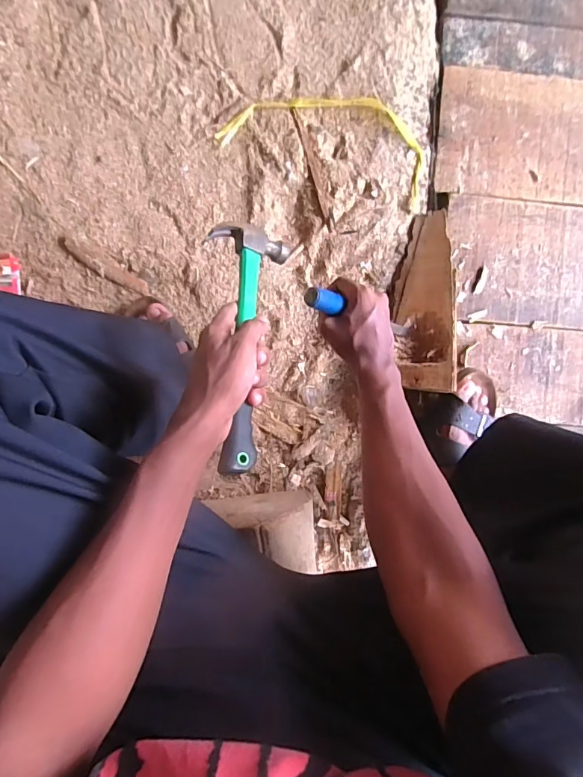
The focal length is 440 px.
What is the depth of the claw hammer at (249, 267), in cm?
43.1
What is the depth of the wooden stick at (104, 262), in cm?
65.9
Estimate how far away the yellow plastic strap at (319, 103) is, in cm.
66.3
